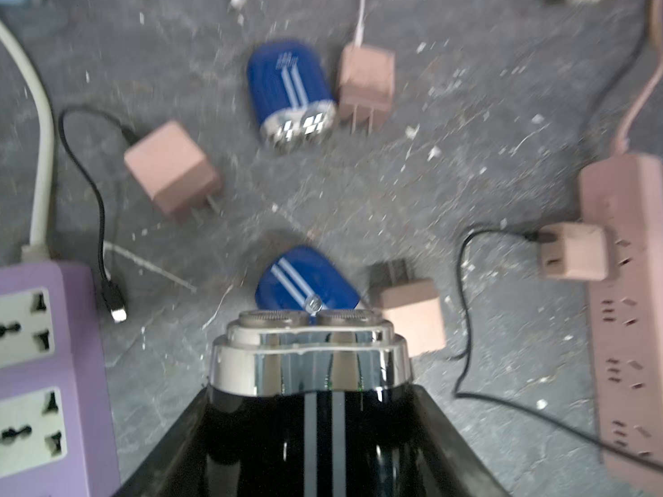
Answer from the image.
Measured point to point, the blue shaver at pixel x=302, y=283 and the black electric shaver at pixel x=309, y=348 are 0.116 m apart.
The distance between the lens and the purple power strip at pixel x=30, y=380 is 0.148 m.
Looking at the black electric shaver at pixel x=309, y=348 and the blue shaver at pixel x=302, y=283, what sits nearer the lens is the black electric shaver.
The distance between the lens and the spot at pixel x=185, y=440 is 0.072 m.
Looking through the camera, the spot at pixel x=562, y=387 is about 0.258 m away.
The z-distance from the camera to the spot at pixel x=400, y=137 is 0.248 m.
